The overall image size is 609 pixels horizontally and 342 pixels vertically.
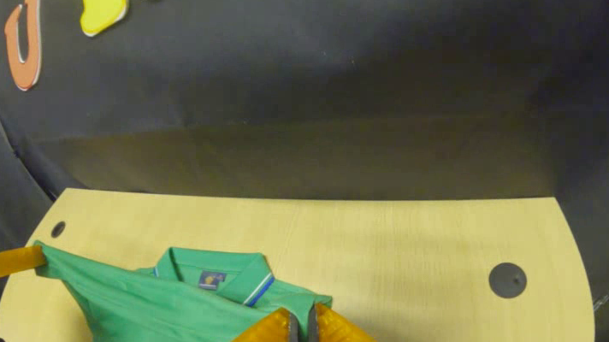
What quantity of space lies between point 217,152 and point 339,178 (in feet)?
0.527

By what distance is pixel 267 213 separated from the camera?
0.403 metres

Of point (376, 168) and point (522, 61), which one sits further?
point (376, 168)

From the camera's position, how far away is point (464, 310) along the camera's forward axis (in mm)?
227

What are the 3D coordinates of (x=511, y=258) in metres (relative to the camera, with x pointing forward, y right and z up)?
(0.260, 0.265, -0.122)

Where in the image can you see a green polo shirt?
(143,316)

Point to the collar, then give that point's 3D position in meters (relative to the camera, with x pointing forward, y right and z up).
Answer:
[214, 268], at (0.329, -0.120, -0.145)

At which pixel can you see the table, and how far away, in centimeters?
(425, 299), 25.2 centimeters

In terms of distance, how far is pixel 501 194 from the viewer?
0.322m

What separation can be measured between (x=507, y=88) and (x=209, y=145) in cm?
33.7

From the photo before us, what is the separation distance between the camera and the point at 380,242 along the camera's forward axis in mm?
329

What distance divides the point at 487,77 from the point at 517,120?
0.232ft

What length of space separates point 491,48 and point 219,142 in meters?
0.309

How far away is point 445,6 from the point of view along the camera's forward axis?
15.1 centimetres

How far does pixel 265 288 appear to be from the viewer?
0.971 ft

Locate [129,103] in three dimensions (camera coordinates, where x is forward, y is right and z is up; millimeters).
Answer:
(296, -227, 104)

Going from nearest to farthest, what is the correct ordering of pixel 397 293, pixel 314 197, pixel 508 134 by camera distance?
pixel 508 134
pixel 397 293
pixel 314 197

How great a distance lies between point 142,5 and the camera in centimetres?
19.9

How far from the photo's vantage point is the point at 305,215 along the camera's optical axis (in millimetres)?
388

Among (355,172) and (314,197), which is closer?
(355,172)
